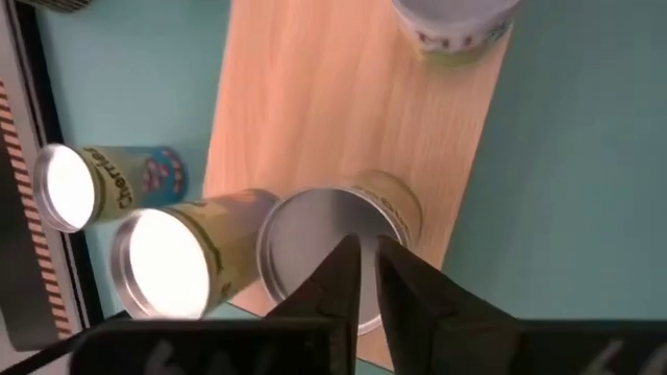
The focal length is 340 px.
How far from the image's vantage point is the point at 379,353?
0.251 m

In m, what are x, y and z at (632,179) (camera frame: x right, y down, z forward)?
(0.198, -0.008, 0.224)

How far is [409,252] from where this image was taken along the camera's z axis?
0.091 metres

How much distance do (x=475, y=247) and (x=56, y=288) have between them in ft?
1.543

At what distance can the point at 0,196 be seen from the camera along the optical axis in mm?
412

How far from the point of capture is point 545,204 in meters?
0.241

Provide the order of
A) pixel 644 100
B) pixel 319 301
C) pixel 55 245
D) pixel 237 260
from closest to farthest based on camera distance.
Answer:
pixel 319 301 < pixel 237 260 < pixel 644 100 < pixel 55 245

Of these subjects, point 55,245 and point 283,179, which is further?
point 55,245

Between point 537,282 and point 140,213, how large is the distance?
0.880 ft

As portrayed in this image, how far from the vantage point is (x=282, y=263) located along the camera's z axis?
0.513 feet

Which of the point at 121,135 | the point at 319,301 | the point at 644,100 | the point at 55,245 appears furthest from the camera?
the point at 55,245

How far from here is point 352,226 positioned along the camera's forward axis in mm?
144

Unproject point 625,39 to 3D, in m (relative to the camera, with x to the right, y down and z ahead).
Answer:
(0.187, -0.098, 0.216)

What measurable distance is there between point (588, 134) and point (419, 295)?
9.15 inches

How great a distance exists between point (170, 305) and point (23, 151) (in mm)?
360

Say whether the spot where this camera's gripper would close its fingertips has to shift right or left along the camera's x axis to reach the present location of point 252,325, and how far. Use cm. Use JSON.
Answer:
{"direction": "left", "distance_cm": 1.9}

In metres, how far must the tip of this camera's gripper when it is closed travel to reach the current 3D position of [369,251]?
0.034

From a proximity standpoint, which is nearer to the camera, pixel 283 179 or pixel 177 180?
pixel 283 179

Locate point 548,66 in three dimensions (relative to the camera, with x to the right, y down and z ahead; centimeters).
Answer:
(14.7, -8.6, 23.1)

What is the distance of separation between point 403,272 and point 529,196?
0.686 ft

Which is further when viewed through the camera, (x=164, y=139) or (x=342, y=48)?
(x=164, y=139)

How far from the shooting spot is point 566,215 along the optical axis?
0.238 metres

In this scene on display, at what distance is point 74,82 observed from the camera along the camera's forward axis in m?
0.369

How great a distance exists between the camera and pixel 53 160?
0.258 meters

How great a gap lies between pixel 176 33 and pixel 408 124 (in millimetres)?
249

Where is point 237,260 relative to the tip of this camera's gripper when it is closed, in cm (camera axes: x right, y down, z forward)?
(-6.5, 2.0, 7.7)

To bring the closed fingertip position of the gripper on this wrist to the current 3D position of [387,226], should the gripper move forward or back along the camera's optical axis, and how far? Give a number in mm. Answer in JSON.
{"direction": "forward", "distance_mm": 30}
